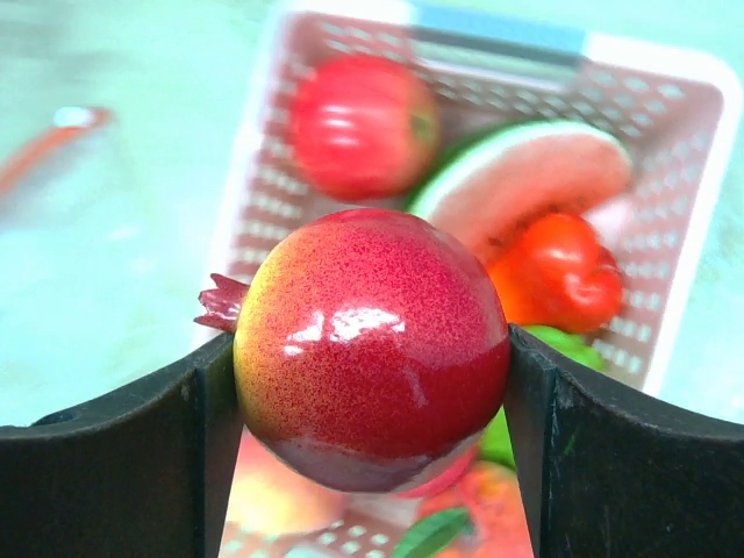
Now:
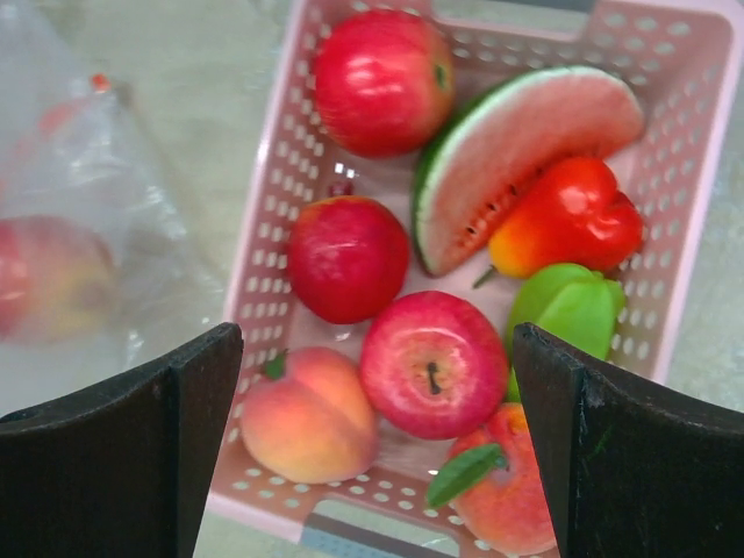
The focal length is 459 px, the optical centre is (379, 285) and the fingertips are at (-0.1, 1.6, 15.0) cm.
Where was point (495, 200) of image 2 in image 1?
[479, 252]
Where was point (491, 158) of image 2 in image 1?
[472, 211]
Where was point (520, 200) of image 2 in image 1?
[503, 254]
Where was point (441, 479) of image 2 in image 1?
[407, 542]
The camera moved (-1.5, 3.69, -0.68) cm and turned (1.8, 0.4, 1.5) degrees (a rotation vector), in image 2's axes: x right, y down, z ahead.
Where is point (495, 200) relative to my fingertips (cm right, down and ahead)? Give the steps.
In image 1: (479, 252)
Lens distortion: small
With the camera's turn undone = (479, 252) rotated by (-1.8, -0.4, -1.5) degrees = (475, 264)
Shift in y = 264 - 200 = 64 px
Pixels from centre = 264 - 285 = -21 px
Depth = (focal length · move down - pixels from centre · move ahead) / shift = (459 · 3.69 - (-21) · (-0.68)) / 64 = (1693.71 - 14.28) / 64 = 1679.43 / 64 = 26.2 cm
Right of the camera = (x - centre x) · depth / focal length = (495 - 379) · 26.2 / 459 = 6.6 cm
Down from the camera = (y - centre y) · depth / focal length = (200 - 285) · 26.2 / 459 = -4.9 cm
From the fingertips = (right, down, depth) - fingertips = (6.6, -4.9, 26.2) - (-0.1, 1.6, 15.0) = (6.7, -6.5, 11.2) cm
Between the fingers? no
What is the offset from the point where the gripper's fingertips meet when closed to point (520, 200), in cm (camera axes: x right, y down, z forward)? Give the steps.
In image 1: (503, 254)
Lens distortion: small
With the camera's turn undone = (503, 254) rotated by (-1.8, -0.4, -1.5) degrees = (499, 265)
Shift in y = 265 - 200 = 65 px
Pixels from centre = 265 - 285 = -20 px
Depth = (focal length · move down - pixels from centre · move ahead) / shift = (459 · 3.69 - (-20) · (-0.68)) / 65 = (1693.71 - 13.6) / 65 = 1680.11 / 65 = 25.8 cm
Right of the camera = (x - centre x) · depth / focal length = (520 - 379) · 25.8 / 459 = 7.9 cm
Down from the camera = (y - centre y) · depth / focal length = (200 - 285) · 25.8 / 459 = -4.8 cm
From the fingertips = (right, down, depth) - fingertips = (7.9, -4.8, 25.8) - (-0.1, 1.6, 15.0) = (8.0, -6.4, 10.8) cm
Between the fingers? no
